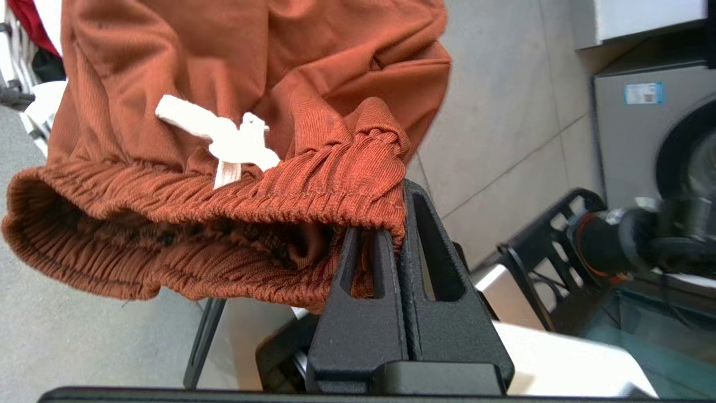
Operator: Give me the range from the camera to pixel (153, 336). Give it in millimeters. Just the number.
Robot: 667
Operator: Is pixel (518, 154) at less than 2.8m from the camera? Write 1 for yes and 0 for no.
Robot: 1
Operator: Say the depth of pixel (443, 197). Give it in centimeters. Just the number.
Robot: 103.9
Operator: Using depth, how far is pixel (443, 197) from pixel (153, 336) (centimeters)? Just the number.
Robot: 76.8
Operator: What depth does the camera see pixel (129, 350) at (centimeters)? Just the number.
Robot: 64.8
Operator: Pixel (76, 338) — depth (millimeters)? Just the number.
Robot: 603
